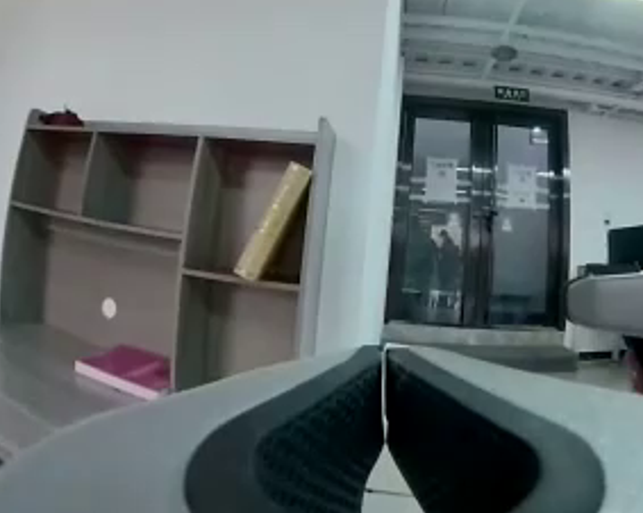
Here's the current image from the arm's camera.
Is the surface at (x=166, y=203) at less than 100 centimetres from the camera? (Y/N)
Y
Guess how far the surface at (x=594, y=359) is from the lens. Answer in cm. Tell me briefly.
The surface at (x=594, y=359) appears at a camera distance of 297 centimetres.
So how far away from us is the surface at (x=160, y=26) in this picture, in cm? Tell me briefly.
The camera sees the surface at (x=160, y=26) at a depth of 85 centimetres.
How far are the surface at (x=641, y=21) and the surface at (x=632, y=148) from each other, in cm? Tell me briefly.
As the crow flies, the surface at (x=641, y=21) to the surface at (x=632, y=148) is 181 centimetres.
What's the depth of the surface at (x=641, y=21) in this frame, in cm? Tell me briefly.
From the lens, the surface at (x=641, y=21) is about 148 centimetres away.
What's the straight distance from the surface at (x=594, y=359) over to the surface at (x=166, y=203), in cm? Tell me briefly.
distance from the surface at (x=594, y=359) to the surface at (x=166, y=203) is roughly 406 centimetres
